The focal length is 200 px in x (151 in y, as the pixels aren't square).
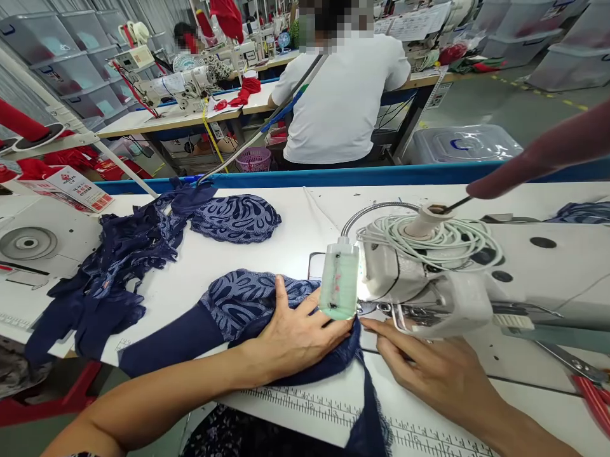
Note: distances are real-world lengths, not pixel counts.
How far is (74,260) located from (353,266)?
21.75 inches

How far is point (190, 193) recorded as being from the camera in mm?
526

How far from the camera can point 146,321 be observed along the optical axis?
0.951ft

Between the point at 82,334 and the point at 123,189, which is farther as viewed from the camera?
the point at 123,189

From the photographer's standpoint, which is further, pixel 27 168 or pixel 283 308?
pixel 27 168

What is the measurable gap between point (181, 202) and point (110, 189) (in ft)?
1.626

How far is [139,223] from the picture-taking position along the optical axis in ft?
1.317

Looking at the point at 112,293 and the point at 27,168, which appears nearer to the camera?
the point at 112,293

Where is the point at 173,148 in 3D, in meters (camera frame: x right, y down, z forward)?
(-1.649, -1.384, 2.184)

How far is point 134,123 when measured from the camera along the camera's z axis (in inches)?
45.44

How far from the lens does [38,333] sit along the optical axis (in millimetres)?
240

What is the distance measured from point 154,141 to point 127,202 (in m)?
1.409

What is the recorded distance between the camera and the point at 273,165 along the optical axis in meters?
1.878

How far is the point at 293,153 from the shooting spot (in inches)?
37.19

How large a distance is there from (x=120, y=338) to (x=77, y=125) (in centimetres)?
52.6

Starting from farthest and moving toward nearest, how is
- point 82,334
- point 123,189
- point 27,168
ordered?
point 123,189
point 27,168
point 82,334

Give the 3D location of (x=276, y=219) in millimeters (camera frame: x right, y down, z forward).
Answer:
(-65, -26, 438)

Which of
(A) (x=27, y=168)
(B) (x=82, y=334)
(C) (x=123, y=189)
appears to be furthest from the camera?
(C) (x=123, y=189)

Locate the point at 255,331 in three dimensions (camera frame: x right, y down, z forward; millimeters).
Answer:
(-69, 191, 273)

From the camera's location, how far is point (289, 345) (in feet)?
0.821

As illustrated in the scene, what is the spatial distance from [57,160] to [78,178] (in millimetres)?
1966

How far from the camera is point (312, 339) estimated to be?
0.856 feet

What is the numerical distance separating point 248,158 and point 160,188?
1148 mm
